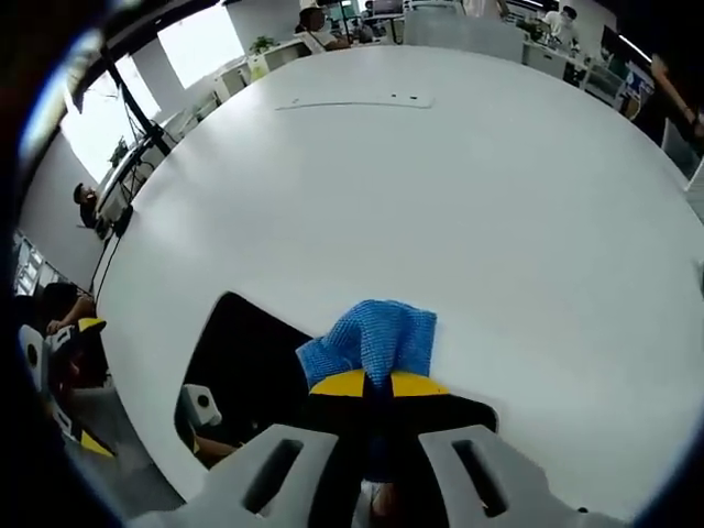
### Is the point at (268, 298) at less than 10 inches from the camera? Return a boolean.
true

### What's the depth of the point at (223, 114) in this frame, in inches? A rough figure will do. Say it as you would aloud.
eighteen inches

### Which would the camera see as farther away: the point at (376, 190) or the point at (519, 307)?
the point at (376, 190)

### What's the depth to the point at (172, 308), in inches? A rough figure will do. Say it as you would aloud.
seven inches

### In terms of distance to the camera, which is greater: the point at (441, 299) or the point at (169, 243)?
the point at (169, 243)

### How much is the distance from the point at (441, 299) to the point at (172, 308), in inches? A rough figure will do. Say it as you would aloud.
eleven inches

